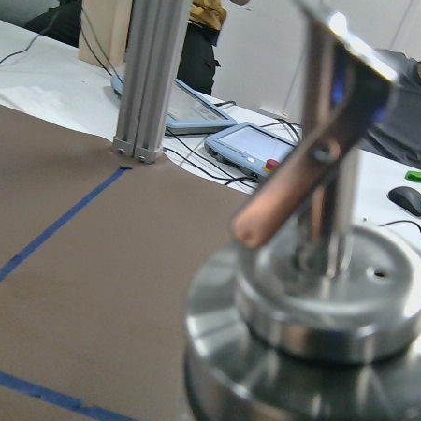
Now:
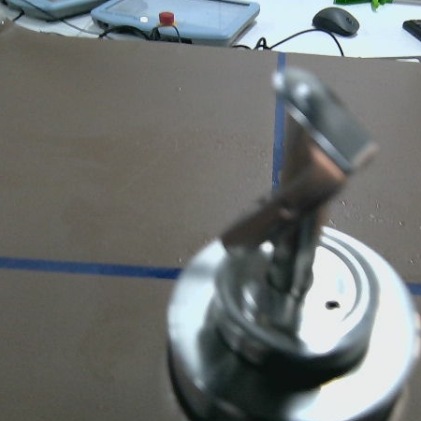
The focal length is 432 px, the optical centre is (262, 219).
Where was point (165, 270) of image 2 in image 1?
out of view
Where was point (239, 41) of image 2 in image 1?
hidden
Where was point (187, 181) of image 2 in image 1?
hidden
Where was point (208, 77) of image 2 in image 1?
hidden
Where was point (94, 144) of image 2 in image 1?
hidden
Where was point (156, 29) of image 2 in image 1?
[262, 173]
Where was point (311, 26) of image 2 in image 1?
[387, 198]
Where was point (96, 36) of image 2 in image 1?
[206, 161]
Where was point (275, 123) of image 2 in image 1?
hidden
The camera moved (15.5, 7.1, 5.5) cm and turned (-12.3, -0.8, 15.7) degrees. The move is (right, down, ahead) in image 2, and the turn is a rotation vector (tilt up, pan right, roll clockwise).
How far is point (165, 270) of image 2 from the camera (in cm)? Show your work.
Same point in image 1: out of view, so can't triangulate
Depth: about 30.2 cm
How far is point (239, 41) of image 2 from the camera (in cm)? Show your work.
Same point in image 1: hidden, so can't triangulate
Depth: about 85.2 cm
